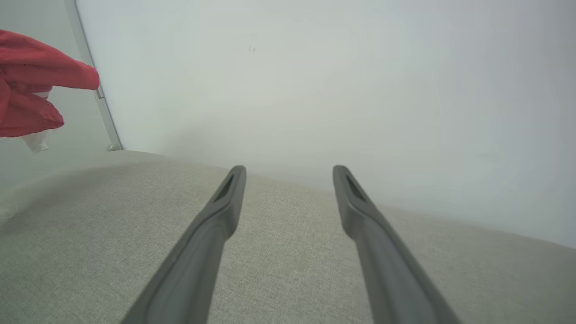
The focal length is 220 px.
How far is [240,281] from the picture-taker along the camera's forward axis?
24.4cm

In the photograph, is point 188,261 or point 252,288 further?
point 252,288

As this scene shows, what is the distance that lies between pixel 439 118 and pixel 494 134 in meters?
0.108

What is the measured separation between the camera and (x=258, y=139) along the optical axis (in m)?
0.635

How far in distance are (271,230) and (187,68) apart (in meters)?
0.553

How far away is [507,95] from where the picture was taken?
392mm

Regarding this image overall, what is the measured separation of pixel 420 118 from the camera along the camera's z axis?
1.519 ft

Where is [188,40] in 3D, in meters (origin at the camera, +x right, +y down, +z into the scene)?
(-0.270, -0.327, 0.597)

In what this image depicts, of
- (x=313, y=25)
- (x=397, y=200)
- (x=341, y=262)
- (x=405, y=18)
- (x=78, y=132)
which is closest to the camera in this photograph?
(x=341, y=262)

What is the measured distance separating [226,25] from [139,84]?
401mm

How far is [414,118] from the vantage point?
0.468m

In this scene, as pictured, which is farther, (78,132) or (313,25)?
(78,132)

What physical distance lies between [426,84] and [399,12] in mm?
148

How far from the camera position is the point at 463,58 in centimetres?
39.8

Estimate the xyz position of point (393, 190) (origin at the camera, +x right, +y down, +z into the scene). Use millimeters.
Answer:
(266, 78, 547)

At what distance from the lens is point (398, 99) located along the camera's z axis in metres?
0.465

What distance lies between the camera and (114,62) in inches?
28.93
